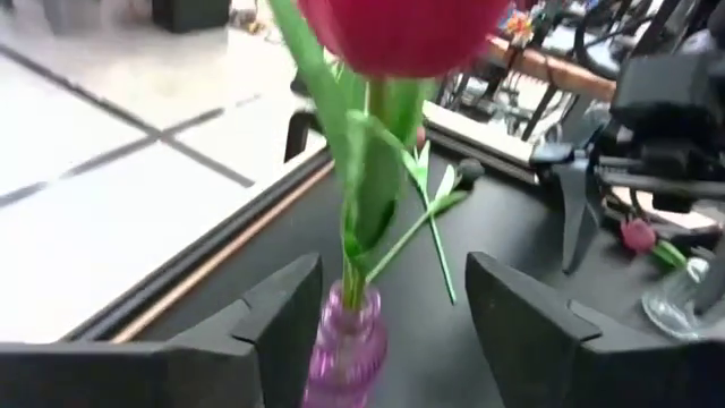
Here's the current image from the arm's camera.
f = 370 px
The leaf @ <446, 185> is positioned to the gripper's right.
The gripper's remaining advance to be level with the leaf @ <446, 185> is 42 centimeters.
